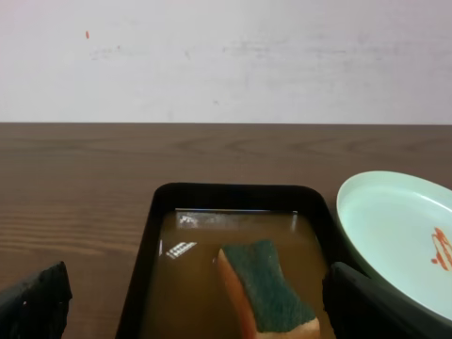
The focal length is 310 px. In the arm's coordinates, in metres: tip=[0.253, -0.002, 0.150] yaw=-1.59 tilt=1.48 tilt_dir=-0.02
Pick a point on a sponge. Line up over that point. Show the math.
Sponge: pixel (266, 288)
Spot straight below the gripper: below the picture
Offset right in the picture ≈ 0.053 m
Offset up in the picture ≈ 0.090 m
Picture right, in the arm's axes = (cos(yaw), sin(yaw)) = (cos(-1.59), sin(-1.59)) = (-0.019, -1.000)
Picture up, in the arm's axes = (-sin(yaw), cos(yaw)) = (1.000, -0.019)
Move = offset right · picture right + offset up · picture up = 0.053 · (-0.019, -1.000) + 0.090 · (1.000, -0.019) = (0.089, -0.055) m
New position = tip + move = (0.253, -0.002) + (0.089, -0.055) = (0.342, -0.057) m
Distance to move = √(0.089² + (-0.055)²) = 0.105 m
Lined up before moving (within 0.02 m)? 0.105 ≥ 0.02, so no
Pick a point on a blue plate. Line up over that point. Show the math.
Blue plate: pixel (411, 241)
Spot straight below the gripper: below the picture
Offset right in the picture ≈ 0.216 m
Offset up in the picture ≈ 0.161 m
Picture right, in the arm's axes = (cos(yaw), sin(yaw)) = (cos(-1.59), sin(-1.59)) = (-0.019, -1.000)
Picture up, in the arm's axes = (-sin(yaw), cos(yaw)) = (1.000, -0.019)
Move = offset right · picture right + offset up · picture up = 0.216 · (-0.019, -1.000) + 0.161 · (1.000, -0.019) = (0.157, -0.219) m
New position = tip + move = (0.253, -0.002) + (0.157, -0.219) = (0.410, -0.221) m
Distance to move = √(0.157² + (-0.219)²) = 0.269 m
Lined up before moving (within 0.02 m)? 0.269 ≥ 0.02, so no
